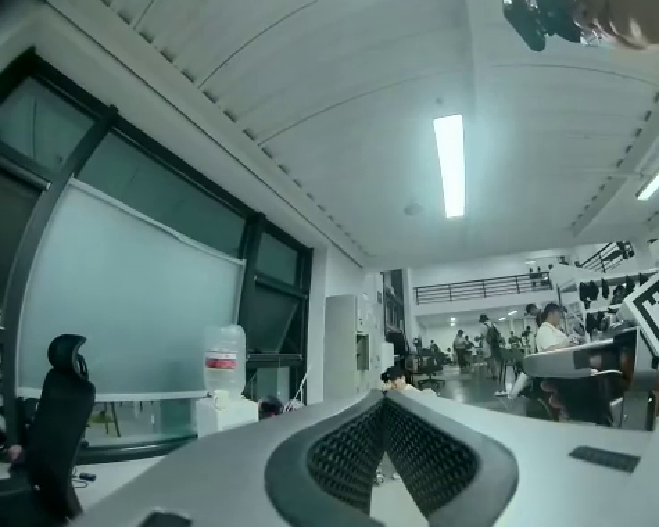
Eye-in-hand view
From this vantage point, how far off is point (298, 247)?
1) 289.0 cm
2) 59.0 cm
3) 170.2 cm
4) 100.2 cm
1)
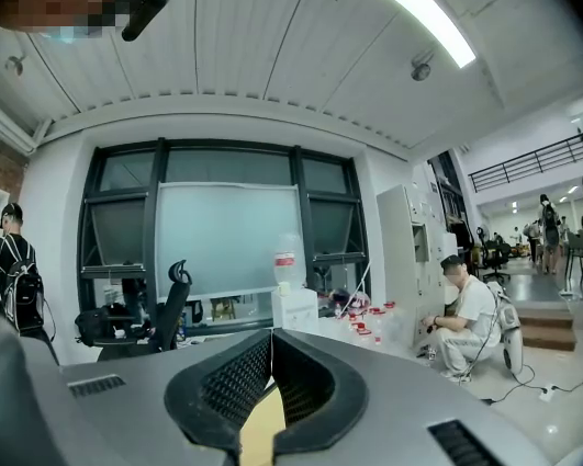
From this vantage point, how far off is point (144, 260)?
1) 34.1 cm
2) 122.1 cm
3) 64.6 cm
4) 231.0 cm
2)
